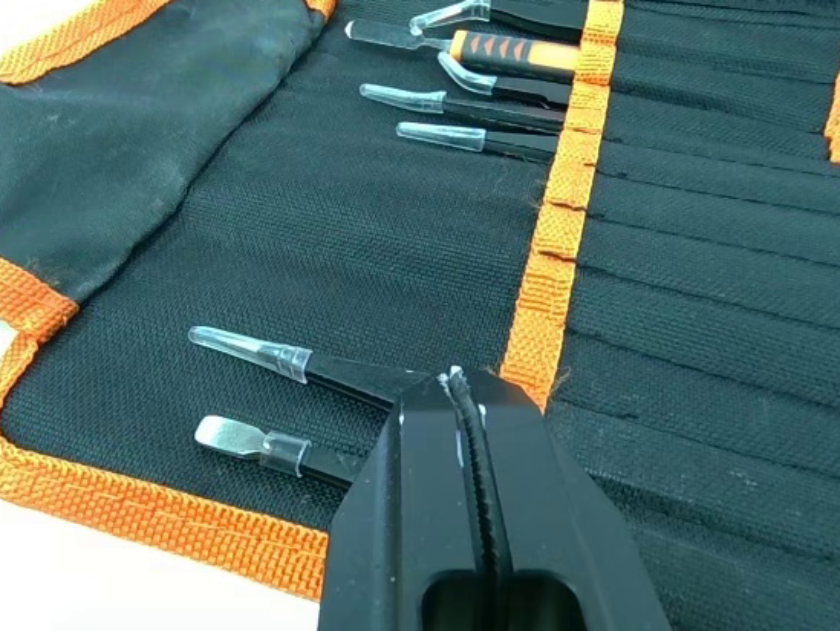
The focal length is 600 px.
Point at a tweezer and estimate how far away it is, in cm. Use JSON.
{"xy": [435, 103], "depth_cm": 16.4}
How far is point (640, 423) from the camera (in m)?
0.103
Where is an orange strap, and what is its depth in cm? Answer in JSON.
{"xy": [534, 348], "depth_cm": 11.2}
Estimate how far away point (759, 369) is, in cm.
10.9
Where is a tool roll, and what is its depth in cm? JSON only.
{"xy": [170, 175], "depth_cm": 14.0}
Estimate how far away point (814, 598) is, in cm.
8.6
